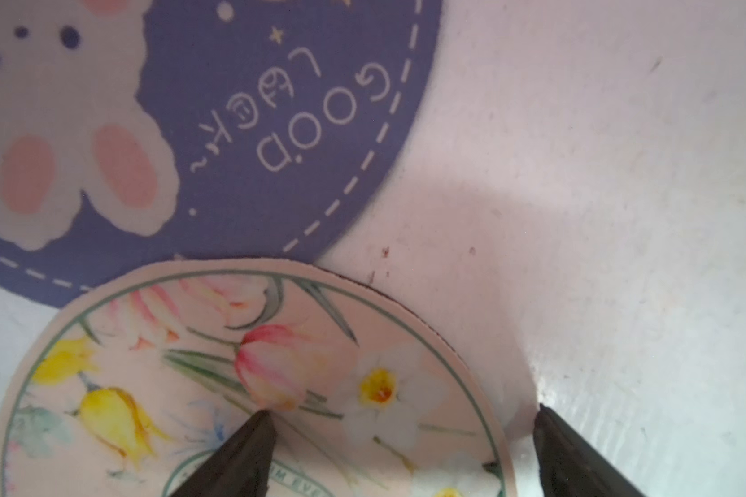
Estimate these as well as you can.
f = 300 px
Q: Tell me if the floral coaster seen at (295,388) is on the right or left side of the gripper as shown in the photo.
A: Left
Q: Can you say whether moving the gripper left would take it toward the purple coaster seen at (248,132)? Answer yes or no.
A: Yes
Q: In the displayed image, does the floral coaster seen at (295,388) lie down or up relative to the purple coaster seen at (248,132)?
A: Down
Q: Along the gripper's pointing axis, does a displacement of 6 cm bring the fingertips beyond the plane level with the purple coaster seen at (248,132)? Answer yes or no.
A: Yes
